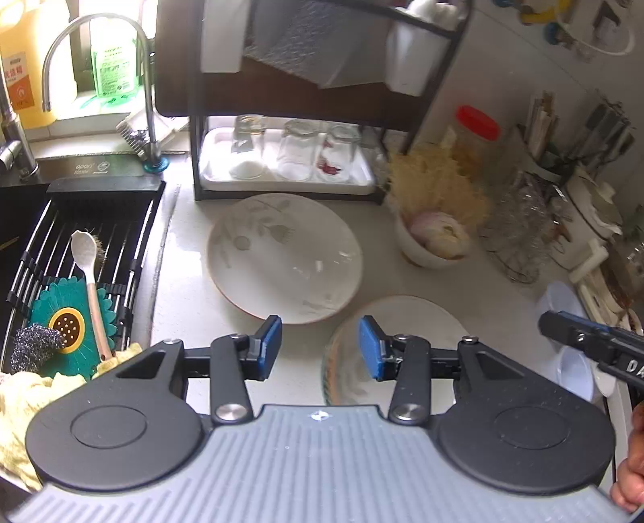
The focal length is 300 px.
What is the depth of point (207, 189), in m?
0.40
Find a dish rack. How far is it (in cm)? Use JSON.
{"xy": [115, 207], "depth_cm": 39.4}
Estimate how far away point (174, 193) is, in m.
0.40
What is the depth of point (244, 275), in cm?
35.0
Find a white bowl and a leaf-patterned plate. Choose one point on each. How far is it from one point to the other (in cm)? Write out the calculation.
White bowl: pixel (412, 249), depth ~ 38.1 cm
Leaf-patterned plate: pixel (282, 255), depth ~ 38.1 cm
Offset in the image plane ~ 16.7 cm
Depth offset = 38.1 - 38.1 = 0.0 cm
Distance = sqrt(offset in the image plane**2 + depth offset**2) = sqrt(16.7**2 + 0.0**2) = 16.7 cm
